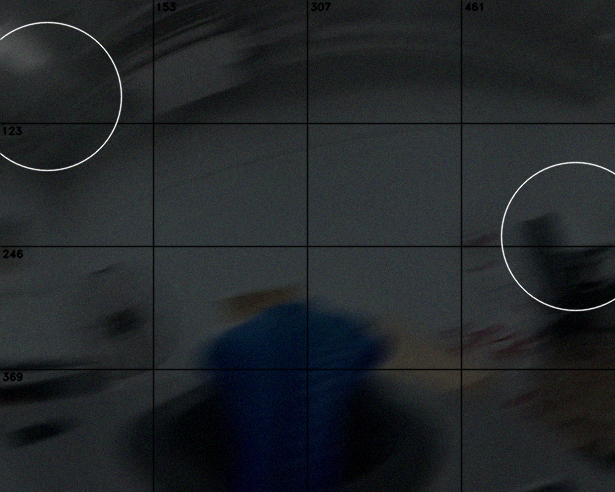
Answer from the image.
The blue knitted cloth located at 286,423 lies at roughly 0.2 feet from the camera.
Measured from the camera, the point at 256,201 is 5.9 feet away.
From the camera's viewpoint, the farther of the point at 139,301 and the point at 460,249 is the point at 460,249.
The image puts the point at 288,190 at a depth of 5.9 feet.
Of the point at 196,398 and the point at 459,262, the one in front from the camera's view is the point at 196,398.
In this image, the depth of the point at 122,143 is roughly 6.2 feet.
